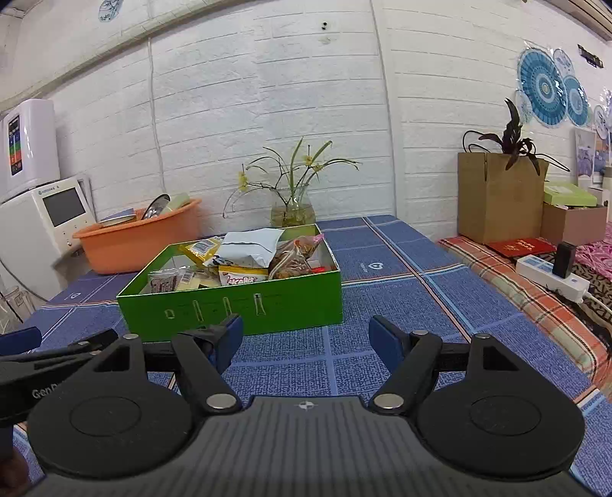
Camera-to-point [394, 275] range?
42.6 cm.
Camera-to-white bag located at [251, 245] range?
35.3 cm.
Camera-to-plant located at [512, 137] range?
58.1 cm.
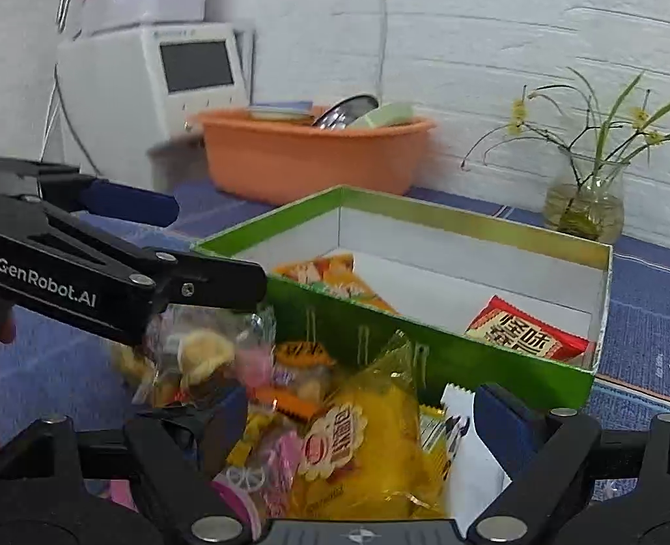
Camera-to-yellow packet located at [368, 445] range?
17.0 cm.
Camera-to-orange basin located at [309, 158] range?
57.2 cm.
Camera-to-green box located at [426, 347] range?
25.6 cm.
